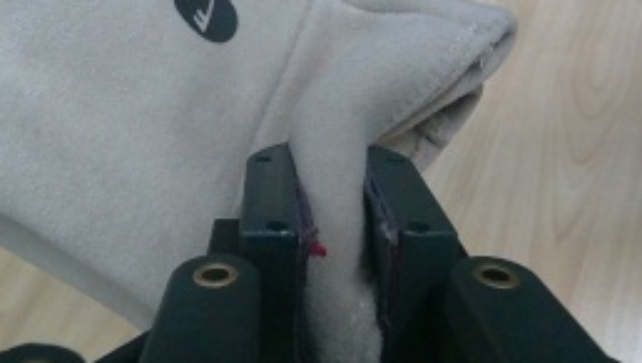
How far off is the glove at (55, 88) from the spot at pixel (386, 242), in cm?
My estimate is 8.4cm.
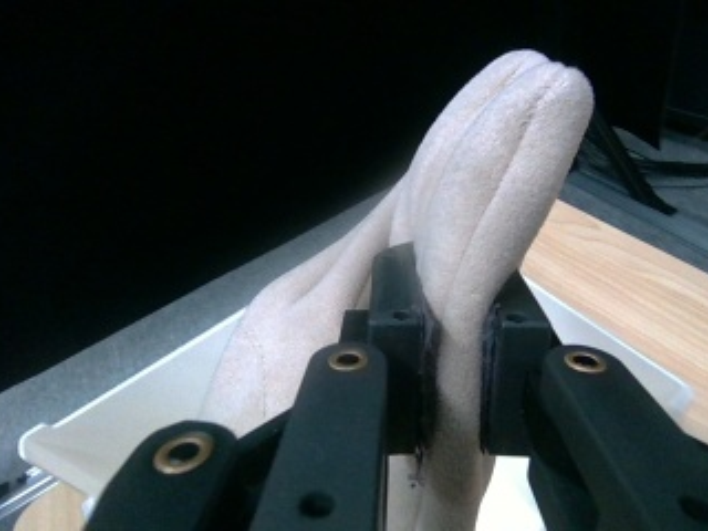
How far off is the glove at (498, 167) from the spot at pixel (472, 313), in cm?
My estimate is 2.6cm.
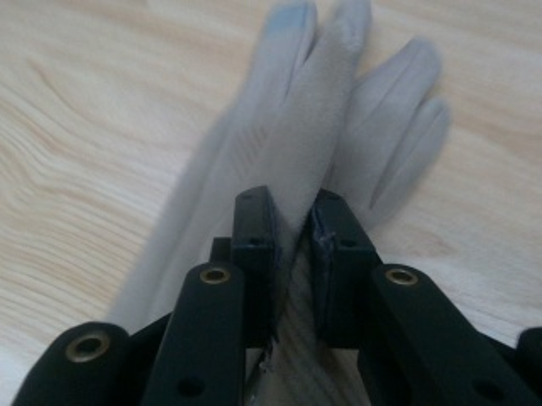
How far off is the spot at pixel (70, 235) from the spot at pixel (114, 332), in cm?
My estimate is 7.8cm.
